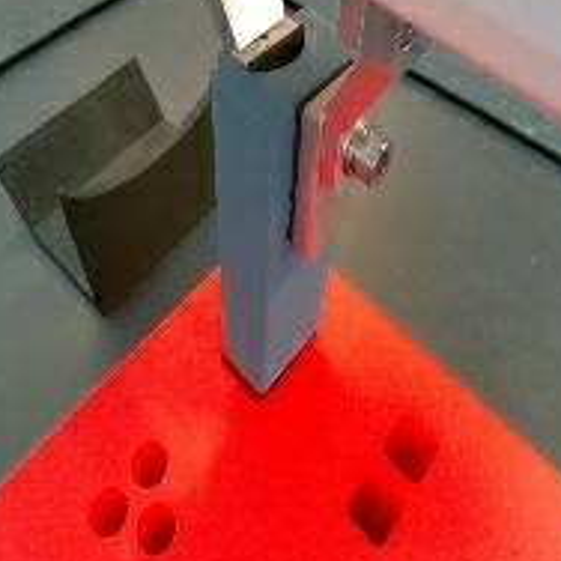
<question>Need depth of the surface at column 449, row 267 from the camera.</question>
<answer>approx. 30.4 cm</answer>
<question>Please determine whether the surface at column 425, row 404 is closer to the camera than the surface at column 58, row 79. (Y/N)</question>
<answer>Y</answer>
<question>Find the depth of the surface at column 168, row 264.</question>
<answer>approx. 30.1 cm</answer>
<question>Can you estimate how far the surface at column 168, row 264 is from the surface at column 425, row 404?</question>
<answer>approx. 17.4 cm</answer>
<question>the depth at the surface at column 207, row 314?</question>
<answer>approx. 22.1 cm</answer>
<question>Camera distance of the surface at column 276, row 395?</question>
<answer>approx. 20.1 cm</answer>
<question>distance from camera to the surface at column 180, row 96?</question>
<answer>approx. 38.6 cm</answer>
